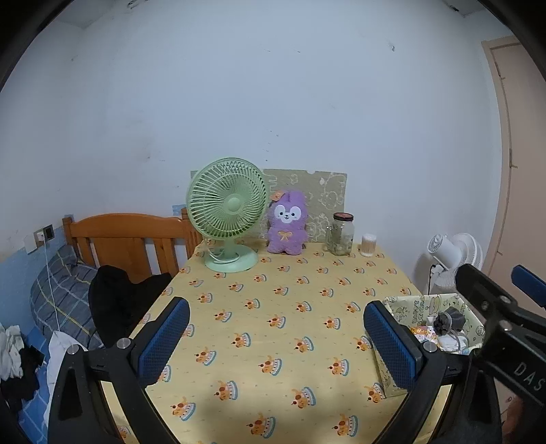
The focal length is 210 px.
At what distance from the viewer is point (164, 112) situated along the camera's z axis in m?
0.65

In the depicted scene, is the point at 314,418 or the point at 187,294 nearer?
the point at 314,418

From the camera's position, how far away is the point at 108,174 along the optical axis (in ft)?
2.39

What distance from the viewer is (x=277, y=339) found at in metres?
0.37

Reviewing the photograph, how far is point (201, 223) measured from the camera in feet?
1.65

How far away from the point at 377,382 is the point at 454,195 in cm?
96.4

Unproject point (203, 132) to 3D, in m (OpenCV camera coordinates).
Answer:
(-0.270, -0.404, 0.688)

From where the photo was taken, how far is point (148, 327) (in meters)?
0.08

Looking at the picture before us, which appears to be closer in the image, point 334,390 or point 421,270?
point 334,390

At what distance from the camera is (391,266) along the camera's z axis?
25.29 inches

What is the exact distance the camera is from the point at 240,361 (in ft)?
1.05

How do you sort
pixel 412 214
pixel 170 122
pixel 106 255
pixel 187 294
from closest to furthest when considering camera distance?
pixel 187 294 → pixel 170 122 → pixel 412 214 → pixel 106 255

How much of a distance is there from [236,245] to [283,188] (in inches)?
10.68

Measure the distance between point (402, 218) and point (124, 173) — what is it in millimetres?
1248

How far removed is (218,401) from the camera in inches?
9.38

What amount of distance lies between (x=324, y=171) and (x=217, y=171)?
1.422 feet

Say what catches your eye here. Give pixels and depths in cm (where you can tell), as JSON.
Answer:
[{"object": "box", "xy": [410, 304], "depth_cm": 32.3}, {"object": "black garment", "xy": [116, 301], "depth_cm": 65.1}, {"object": "plush", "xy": [288, 228], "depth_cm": 70.9}, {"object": "glass jar", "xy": [339, 233]}, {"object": "green desk fan", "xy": [226, 205], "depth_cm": 49.7}, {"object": "small swab pot", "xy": [369, 245], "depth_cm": 70.8}]

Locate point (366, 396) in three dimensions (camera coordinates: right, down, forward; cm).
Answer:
(14.4, 24.8, 23.9)
